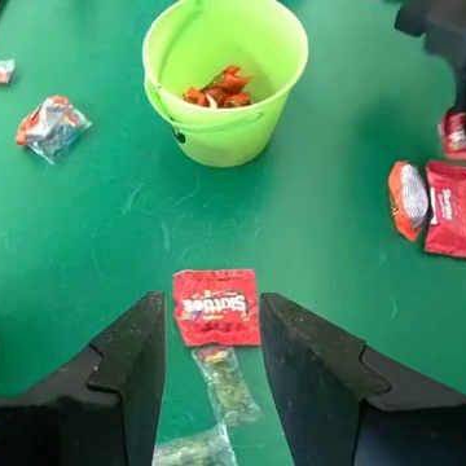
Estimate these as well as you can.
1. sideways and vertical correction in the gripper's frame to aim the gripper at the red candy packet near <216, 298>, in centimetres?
Right by 2.7cm, down by 13.3cm
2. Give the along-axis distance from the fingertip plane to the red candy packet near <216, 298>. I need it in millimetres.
254mm
